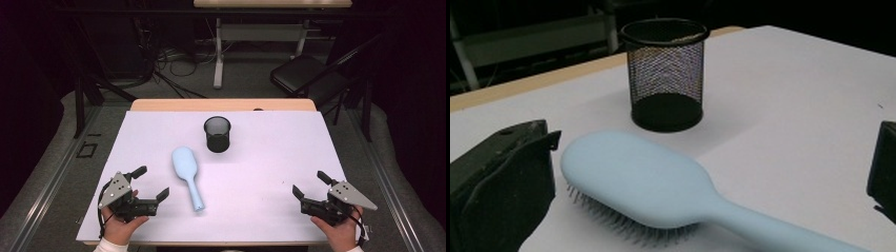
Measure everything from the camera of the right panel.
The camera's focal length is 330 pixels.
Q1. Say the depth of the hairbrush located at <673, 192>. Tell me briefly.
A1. It's roughly 0.221 m from the lens.

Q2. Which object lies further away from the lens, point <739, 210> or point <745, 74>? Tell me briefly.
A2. Farther: point <745, 74>

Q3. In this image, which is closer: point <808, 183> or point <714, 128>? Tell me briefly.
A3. Point <808, 183> is the nearer one.

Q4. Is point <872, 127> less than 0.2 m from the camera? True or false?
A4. false

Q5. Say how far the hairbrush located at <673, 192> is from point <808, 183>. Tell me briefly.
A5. Approximately 0.131 m.

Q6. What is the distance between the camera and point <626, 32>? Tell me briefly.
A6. Somewhere near 0.333 m.

